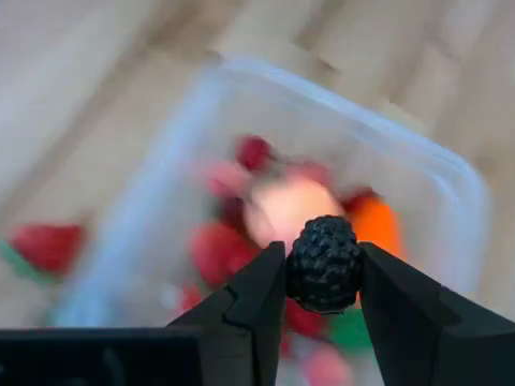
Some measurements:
Turned a quarter turn clockwise, would the small black blackberry @ (323, 263) sit above the loose strawberry @ (46, 246) in the picture?
Answer:
no
If a gripper meant to grasp the leftmost of the loose strawberry @ (46, 246) or the small black blackberry @ (323, 263) in the image slipped onto the other one, which did it end up grasping?
Answer:
the small black blackberry
If you ran a tape measure from the lens to each object, which of the loose strawberry @ (46, 246) or the small black blackberry @ (323, 263) would give the smaller reading?
Answer:
the small black blackberry
In a nearest-first ordering of the loose strawberry @ (46, 246) and the small black blackberry @ (323, 263) by distance from the camera, would placing the small black blackberry @ (323, 263) first be wrong or correct?
Answer:
correct
